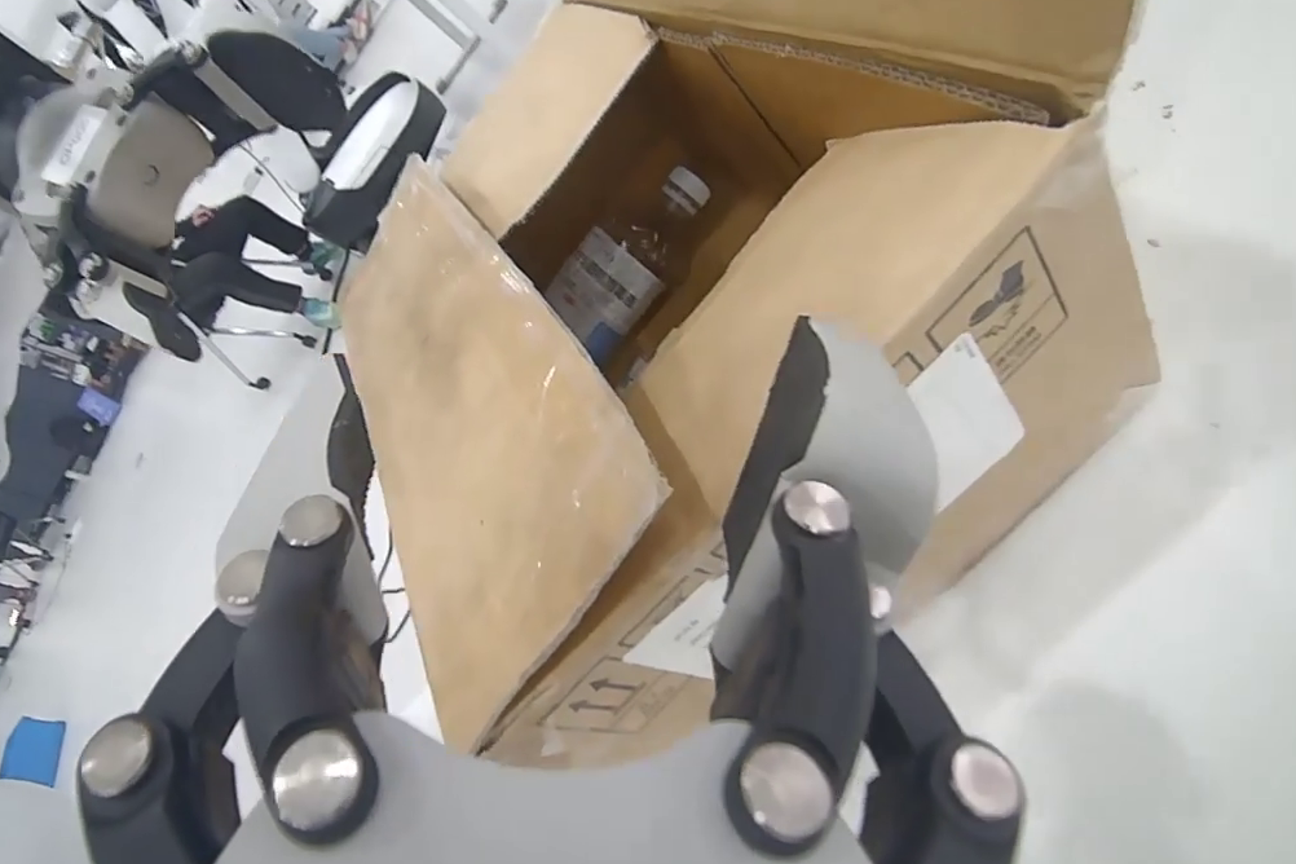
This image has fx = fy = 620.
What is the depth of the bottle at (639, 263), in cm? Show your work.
True size: about 5.8 cm
Edge pixels: (597, 226), (668, 289)
Size in the image = sqrt((668 - 597)^2 + (289 - 226)^2) = 95 px
Depth = focal length * true size / size in the image = 620 * 5.8 / 95 = 37.9 cm
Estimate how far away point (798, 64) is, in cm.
21.5
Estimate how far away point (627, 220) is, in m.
0.390
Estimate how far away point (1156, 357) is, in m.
0.199
